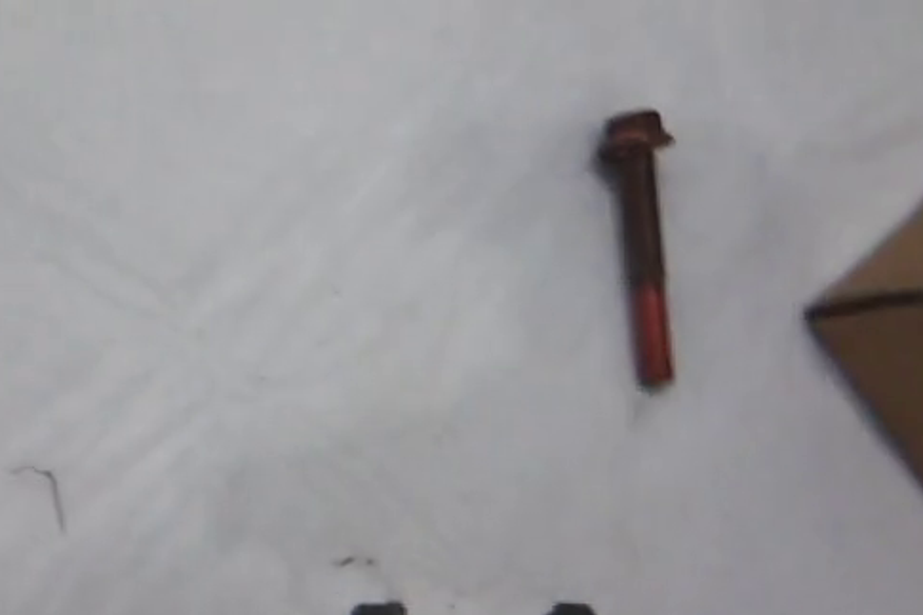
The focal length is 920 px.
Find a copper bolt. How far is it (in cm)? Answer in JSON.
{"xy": [636, 134], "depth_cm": 22.8}
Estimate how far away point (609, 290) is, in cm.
24.2
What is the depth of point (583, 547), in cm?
24.4
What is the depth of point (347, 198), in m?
0.220
